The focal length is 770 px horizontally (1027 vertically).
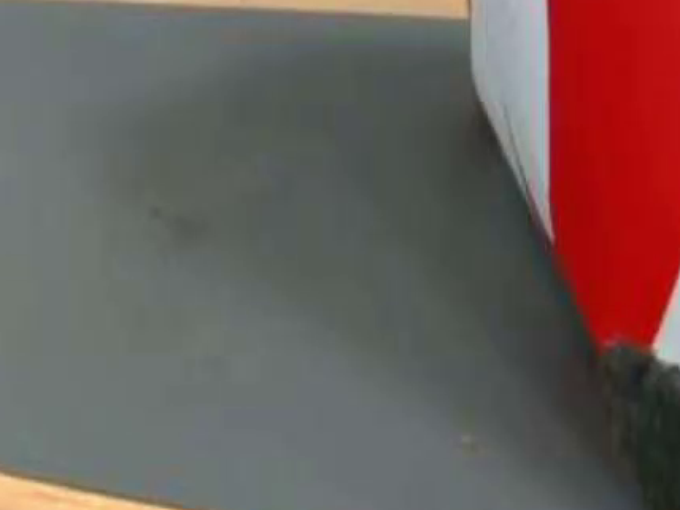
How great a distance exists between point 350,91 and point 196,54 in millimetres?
105

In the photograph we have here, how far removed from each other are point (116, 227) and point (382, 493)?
15.4cm

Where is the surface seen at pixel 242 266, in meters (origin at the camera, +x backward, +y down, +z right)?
(-0.291, 0.003, -0.038)

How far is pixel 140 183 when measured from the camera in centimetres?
34.1

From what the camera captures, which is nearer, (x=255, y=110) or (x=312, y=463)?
(x=312, y=463)

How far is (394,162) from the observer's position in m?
0.364

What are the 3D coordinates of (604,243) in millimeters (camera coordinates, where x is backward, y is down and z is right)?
(-205, -1, 64)

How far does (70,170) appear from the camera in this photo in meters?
0.347

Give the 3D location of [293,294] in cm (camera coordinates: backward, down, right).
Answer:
(-27.7, 1.1, -1.8)

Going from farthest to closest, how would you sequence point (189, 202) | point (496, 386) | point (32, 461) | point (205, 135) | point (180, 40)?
point (180, 40), point (205, 135), point (189, 202), point (496, 386), point (32, 461)

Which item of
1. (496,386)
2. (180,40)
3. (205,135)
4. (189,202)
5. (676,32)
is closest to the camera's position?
(676,32)

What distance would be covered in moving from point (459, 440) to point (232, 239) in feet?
0.394

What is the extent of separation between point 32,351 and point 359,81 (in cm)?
24.7

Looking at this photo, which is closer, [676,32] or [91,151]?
[676,32]

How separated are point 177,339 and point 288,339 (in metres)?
0.037

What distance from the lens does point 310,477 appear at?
0.211m

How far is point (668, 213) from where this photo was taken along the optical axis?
0.183 meters

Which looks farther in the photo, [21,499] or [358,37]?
[358,37]

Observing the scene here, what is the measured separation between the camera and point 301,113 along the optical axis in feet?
1.340

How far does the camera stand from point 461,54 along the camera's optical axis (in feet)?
1.595

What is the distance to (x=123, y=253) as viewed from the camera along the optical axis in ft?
0.968

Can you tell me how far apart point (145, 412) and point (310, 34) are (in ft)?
1.060

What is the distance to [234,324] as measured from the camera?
26.2 cm
